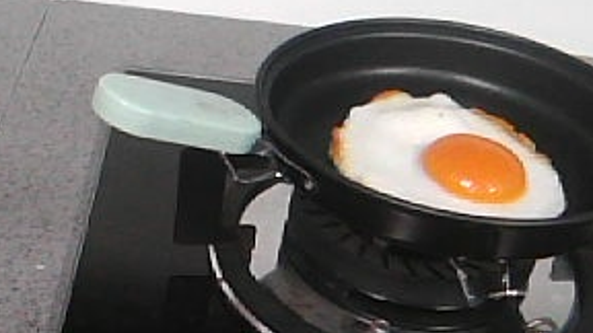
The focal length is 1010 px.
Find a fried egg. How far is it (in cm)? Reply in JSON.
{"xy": [435, 153], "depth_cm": 40.7}
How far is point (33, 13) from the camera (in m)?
0.671
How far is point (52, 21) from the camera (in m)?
0.662
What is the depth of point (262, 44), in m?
0.663
